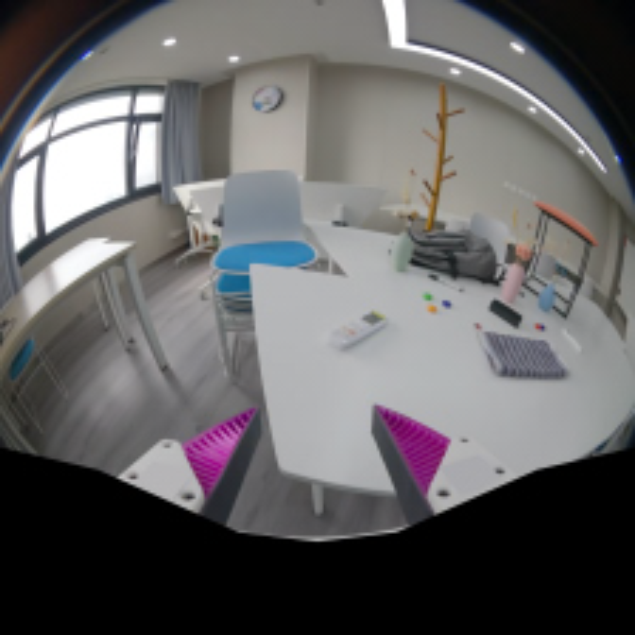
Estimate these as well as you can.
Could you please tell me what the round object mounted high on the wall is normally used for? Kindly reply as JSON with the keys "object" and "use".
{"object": "wall clock", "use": "telling the time"}
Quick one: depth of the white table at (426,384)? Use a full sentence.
The camera is separated from the white table at (426,384) by 17.1 in.
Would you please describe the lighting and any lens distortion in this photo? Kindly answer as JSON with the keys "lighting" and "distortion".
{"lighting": "bright, from windows and ceiling lights", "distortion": "strong fisheye curvature"}
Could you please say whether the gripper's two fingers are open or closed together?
Open, with a gap between them
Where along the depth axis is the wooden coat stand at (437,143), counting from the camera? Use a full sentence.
The camera sees the wooden coat stand at (437,143) at a depth of 41.6 in.
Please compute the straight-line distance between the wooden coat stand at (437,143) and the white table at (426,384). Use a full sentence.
In the real scene, the wooden coat stand at (437,143) and the white table at (426,384) are separated by 55.2 in, point to point.
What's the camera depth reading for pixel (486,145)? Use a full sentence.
The camera sees pixel (486,145) at a depth of 72.0 in.
